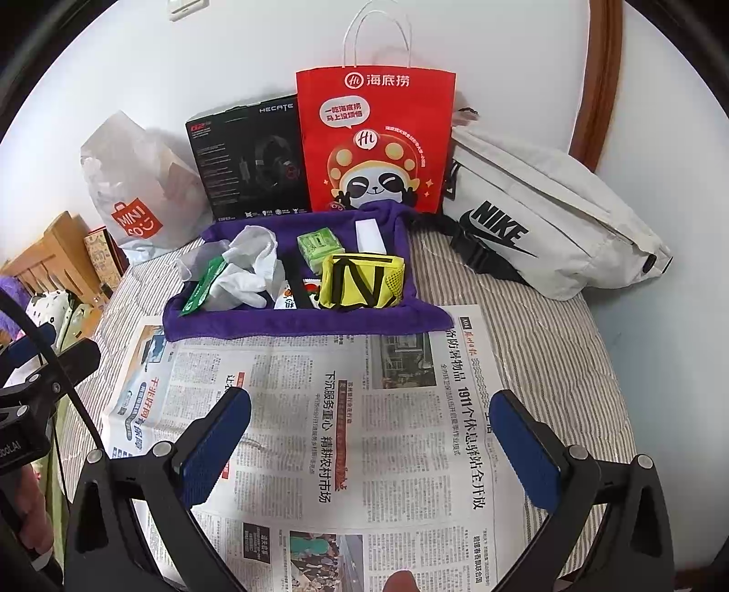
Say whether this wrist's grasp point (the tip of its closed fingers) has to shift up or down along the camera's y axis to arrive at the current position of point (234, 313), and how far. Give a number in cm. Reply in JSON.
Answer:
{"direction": "up", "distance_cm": 3.2}

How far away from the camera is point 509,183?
0.341 metres

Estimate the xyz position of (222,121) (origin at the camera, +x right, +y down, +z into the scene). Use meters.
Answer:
(-0.245, -0.311, 0.335)

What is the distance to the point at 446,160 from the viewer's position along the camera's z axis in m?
0.393

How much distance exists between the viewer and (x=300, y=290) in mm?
378

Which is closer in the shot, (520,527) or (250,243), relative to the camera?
(520,527)

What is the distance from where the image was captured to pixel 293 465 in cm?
23.9

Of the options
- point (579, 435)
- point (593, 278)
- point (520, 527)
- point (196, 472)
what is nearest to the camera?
point (196, 472)

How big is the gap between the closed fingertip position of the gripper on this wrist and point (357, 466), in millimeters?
160

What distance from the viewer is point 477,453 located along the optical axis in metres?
0.244

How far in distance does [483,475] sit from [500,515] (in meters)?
0.051

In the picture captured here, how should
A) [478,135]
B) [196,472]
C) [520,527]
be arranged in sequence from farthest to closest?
1. [478,135]
2. [520,527]
3. [196,472]

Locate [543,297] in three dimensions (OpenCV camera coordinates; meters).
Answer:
(0.275, -0.019, 0.383)

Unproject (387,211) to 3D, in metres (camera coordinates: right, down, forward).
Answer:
(0.028, -0.159, 0.435)

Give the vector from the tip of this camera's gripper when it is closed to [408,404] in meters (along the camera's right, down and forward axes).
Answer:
(0.039, 0.065, 0.157)

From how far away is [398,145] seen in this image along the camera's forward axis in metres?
0.377

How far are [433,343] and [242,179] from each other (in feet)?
1.402

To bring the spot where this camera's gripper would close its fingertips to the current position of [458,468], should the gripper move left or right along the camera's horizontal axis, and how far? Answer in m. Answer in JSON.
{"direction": "right", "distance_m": 0.085}

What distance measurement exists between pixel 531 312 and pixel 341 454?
0.324 meters

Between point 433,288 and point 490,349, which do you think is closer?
point 490,349

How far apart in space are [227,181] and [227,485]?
1.585 ft

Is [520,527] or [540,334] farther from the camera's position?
[540,334]

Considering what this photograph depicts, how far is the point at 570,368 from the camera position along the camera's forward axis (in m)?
0.304

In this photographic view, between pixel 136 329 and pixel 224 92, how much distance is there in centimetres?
45.9

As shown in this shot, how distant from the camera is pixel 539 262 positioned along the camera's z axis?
1.135 feet

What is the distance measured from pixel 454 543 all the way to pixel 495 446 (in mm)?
112

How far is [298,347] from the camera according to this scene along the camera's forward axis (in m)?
0.334
